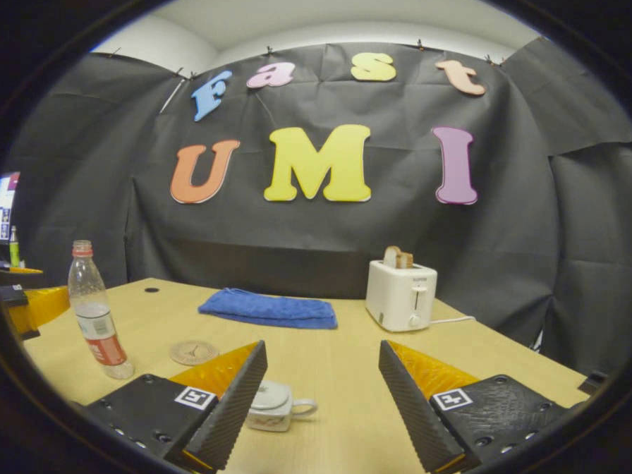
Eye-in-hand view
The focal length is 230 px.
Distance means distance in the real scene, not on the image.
[request] What is the Euclidean distance between pixel (404, 89) and pixel (404, 175)?
[reply] 46.6cm
[request] What is the Euclidean distance between pixel (373, 214) and pixel (358, 394)?
[reply] 55.4cm
[request] What is the Euclidean distance between pixel (274, 96) and pixel (457, 391)?
[reply] 107.7cm
[request] what is distance of pixel (274, 96) to the camera
[reply] 78.1cm
[request] Can you tell how far pixel (477, 252) is from the camera?
[reply] 59.1cm
[request] please estimate depth for pixel (457, 391)
[reply] 5.8cm
